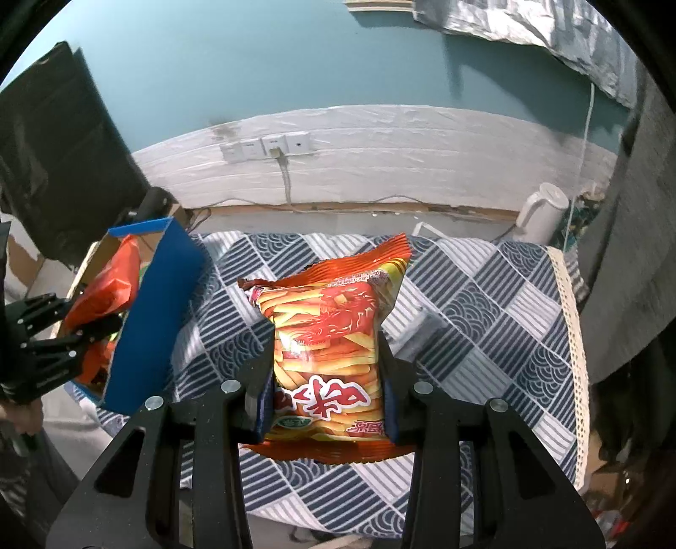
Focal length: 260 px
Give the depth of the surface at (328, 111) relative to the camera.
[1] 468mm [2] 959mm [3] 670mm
3
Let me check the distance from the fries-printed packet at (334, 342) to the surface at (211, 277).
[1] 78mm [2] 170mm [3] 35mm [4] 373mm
4
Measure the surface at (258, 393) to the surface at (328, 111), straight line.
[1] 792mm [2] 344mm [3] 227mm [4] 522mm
1
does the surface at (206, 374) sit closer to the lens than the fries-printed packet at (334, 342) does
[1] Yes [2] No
2
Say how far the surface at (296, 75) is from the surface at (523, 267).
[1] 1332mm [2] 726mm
2
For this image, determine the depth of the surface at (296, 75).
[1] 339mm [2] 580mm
2
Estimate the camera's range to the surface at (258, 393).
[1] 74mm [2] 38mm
1
